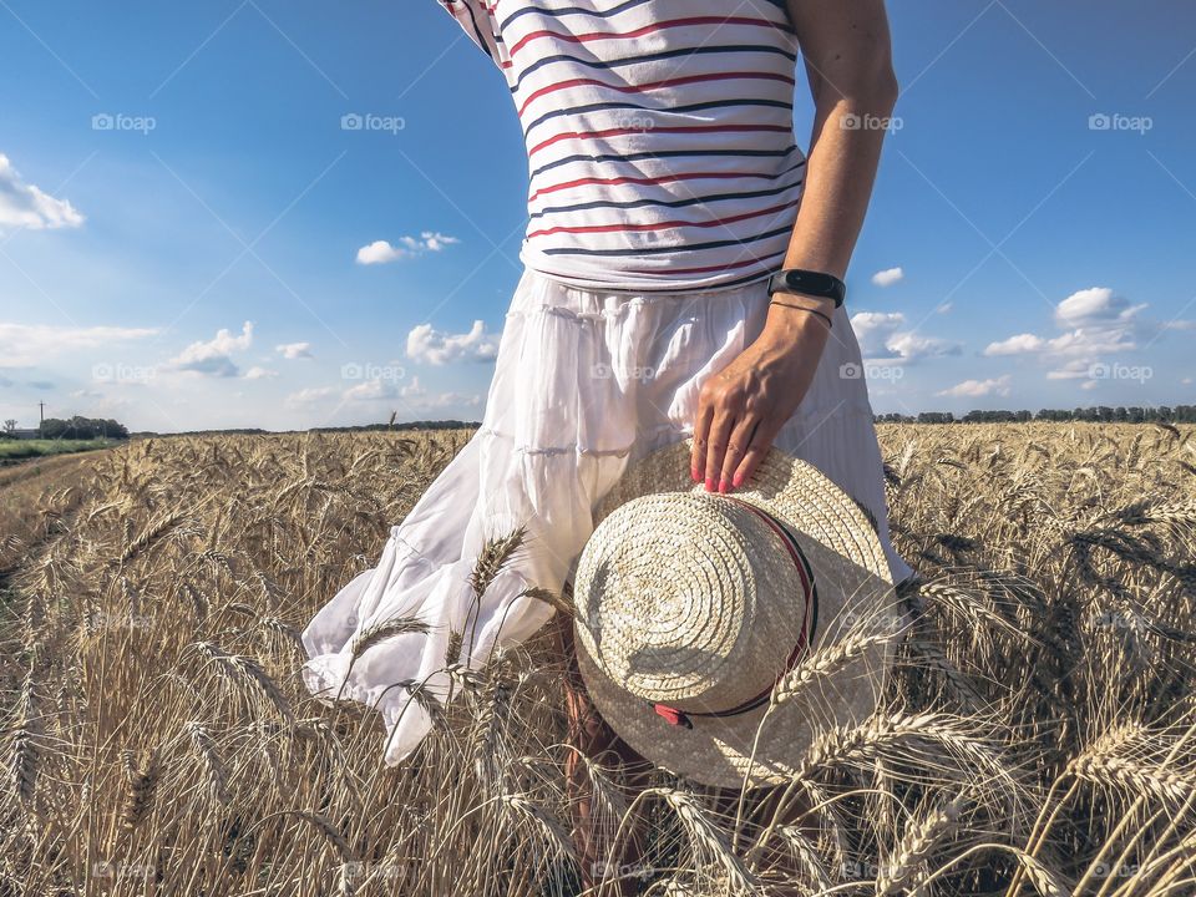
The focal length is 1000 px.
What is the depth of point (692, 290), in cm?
91.2
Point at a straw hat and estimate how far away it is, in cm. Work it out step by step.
Pixel: (733, 617)
Opposite edges: (608, 495), (850, 724)
Size in the image = sqrt((850 - 608)**2 + (724 - 495)**2) = 333 px
Actual size ~ 28.6 cm
Distance from the camera = focal length * actual size / size in the image = 1000 * 28.6 / 333 = 85.9 cm
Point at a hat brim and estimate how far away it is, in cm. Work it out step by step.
Pixel: (836, 616)
Opposite edges: (709, 783), (826, 479)
Size in the image = sqrt((826 - 709)**2 + (783 - 479)**2) = 326 px
Actual size ~ 29.1 cm
Distance from the camera = focal length * actual size / size in the image = 1000 * 29.1 / 326 = 89.3 cm
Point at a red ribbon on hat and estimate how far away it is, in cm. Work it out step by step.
Pixel: (799, 647)
Opposite edges: (692, 726), (799, 545)
Size in the image = sqrt((799 - 692)**2 + (726 - 545)**2) = 210 px
Actual size ~ 18.4 cm
Distance from the camera = focal length * actual size / size in the image = 1000 * 18.4 / 210 = 87.6 cm
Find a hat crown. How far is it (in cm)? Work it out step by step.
Pixel: (689, 599)
Opposite edges: (584, 552), (794, 644)
Size in the image = sqrt((794 - 584)**2 + (644 - 552)**2) = 229 px
Actual size ~ 19.2 cm
Distance from the camera = focal length * actual size / size in the image = 1000 * 19.2 / 229 = 83.8 cm
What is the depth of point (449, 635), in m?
0.958
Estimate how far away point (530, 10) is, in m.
0.943
